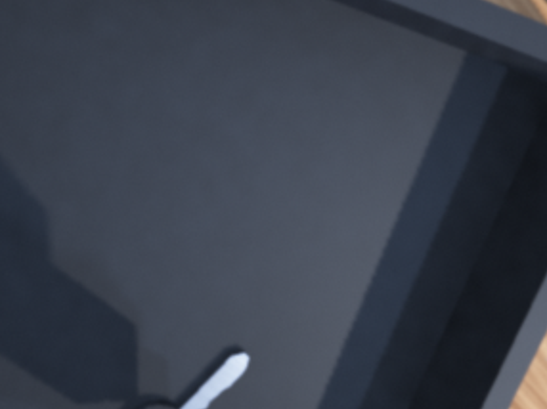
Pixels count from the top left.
What distance separates the spot at pixel x=165, y=20 from the camera? Don't use digits.
=> six inches
In the actual world, the tray at x=123, y=236 is how far from the spot at pixel x=406, y=48? Don't use digits.
=> four inches
How far back from the lens is the tray at x=123, y=236? Don't use digits.
=> seven inches
